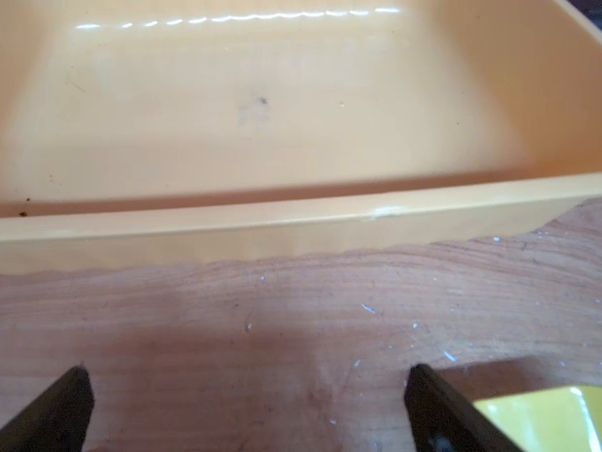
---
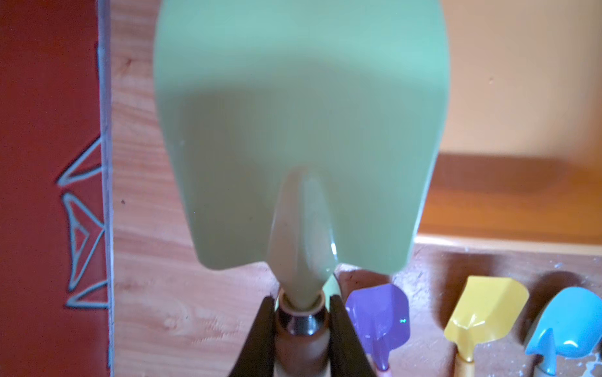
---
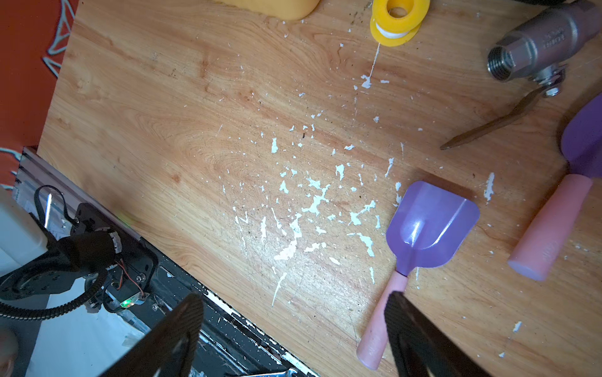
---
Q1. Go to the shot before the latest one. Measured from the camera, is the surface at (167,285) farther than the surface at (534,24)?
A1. yes

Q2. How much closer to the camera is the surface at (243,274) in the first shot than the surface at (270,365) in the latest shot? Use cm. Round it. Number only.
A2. 13

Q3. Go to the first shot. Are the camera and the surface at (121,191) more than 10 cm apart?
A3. yes

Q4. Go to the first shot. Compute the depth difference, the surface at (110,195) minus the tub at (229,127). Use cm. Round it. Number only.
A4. -3

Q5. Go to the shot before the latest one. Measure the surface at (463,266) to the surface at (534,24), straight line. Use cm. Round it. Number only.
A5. 22

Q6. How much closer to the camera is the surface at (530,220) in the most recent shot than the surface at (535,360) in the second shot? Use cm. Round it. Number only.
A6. 4

